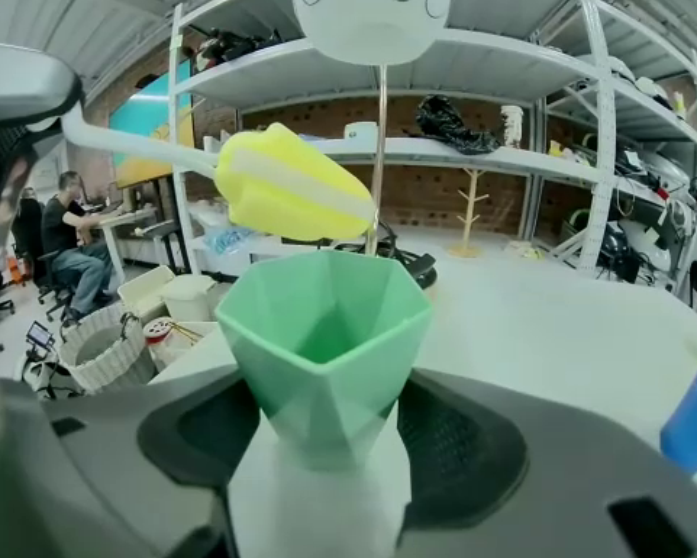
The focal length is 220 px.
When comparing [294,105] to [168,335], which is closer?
[168,335]

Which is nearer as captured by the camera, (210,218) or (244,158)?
(244,158)

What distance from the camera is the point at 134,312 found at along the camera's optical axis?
2.513 feet

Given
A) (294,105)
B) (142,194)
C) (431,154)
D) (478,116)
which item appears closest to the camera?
(431,154)

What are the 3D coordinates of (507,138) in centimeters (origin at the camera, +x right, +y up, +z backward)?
(63.6, 53.3, -66.3)

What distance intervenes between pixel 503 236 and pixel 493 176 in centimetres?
38.7

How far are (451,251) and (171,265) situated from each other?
215.8 cm

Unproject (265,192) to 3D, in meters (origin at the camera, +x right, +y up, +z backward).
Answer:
(-0.038, 0.041, -0.094)

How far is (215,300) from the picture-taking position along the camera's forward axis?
1.112 meters

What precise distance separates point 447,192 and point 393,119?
0.559 m

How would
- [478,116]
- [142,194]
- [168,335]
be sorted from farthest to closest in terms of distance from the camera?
[142,194]
[478,116]
[168,335]

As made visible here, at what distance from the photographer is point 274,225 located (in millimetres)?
112

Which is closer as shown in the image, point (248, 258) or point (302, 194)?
point (302, 194)

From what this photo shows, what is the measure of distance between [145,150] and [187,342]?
1156 millimetres

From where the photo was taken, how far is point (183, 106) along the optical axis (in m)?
0.834

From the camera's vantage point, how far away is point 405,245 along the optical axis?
36.31 inches

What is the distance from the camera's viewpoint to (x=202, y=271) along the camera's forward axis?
1.914 metres

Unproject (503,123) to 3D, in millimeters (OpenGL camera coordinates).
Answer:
(623, 591, -650)

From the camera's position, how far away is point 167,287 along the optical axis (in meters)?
0.983

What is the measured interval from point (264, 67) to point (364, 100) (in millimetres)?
678

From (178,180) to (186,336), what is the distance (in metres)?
0.819

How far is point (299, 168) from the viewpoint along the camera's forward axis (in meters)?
0.096

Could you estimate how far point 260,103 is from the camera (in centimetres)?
114.5
